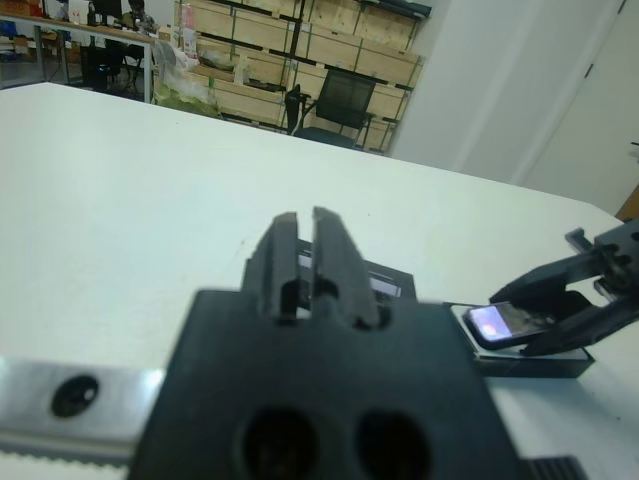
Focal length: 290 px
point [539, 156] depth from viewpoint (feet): 9
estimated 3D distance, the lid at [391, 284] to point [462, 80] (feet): 9
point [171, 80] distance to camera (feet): 6
